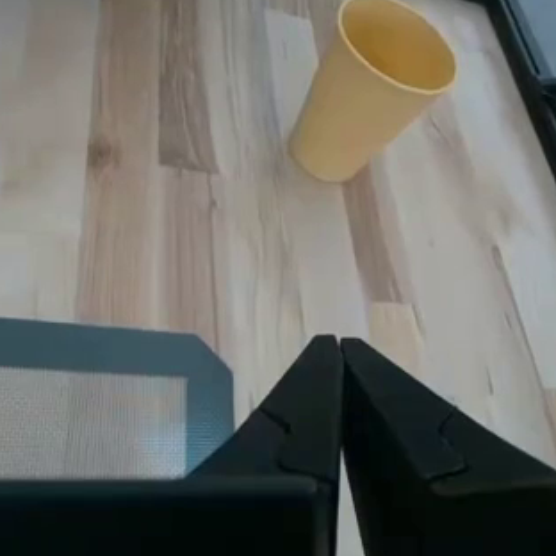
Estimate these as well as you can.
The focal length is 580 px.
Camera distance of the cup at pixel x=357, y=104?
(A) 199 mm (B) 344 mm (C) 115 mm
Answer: (B) 344 mm
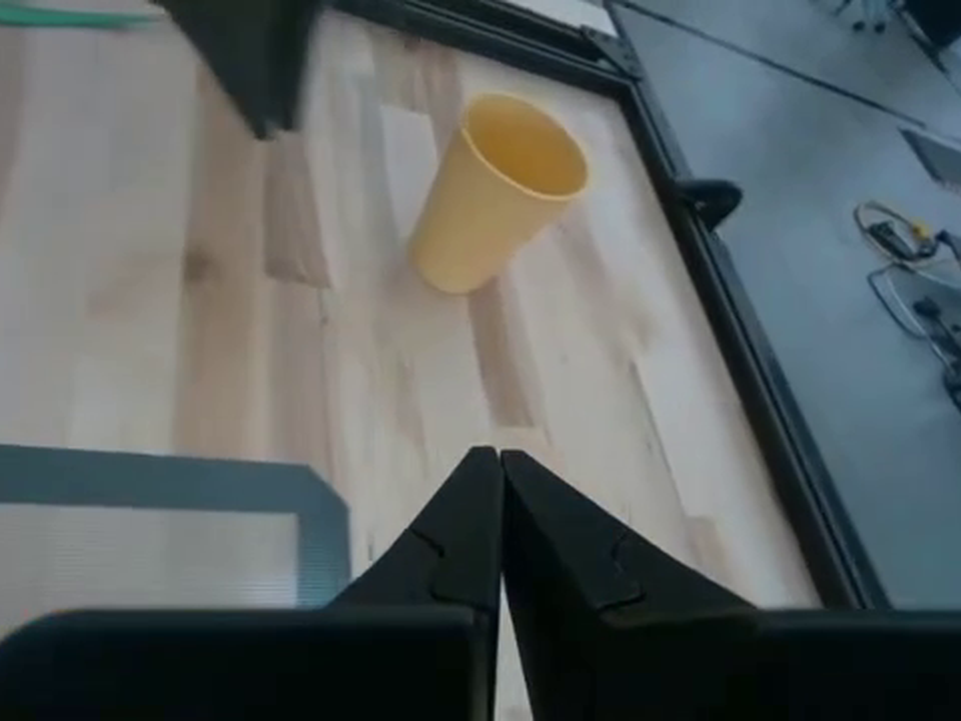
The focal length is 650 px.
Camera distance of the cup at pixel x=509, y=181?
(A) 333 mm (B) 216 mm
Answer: (A) 333 mm
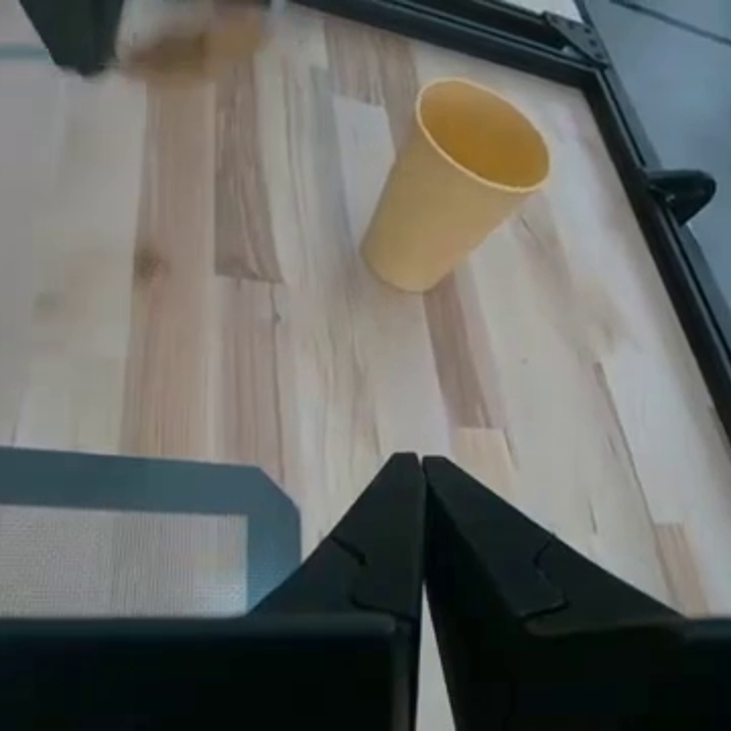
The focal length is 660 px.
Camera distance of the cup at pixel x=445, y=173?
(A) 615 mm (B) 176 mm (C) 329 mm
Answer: (C) 329 mm
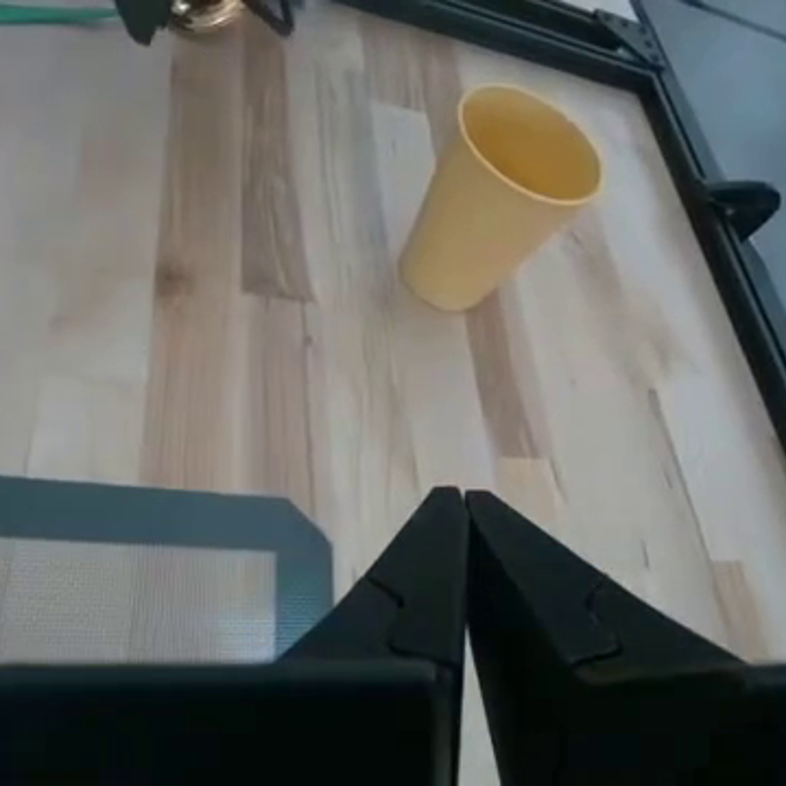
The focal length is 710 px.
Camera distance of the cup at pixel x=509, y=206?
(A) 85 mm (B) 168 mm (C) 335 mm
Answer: (C) 335 mm
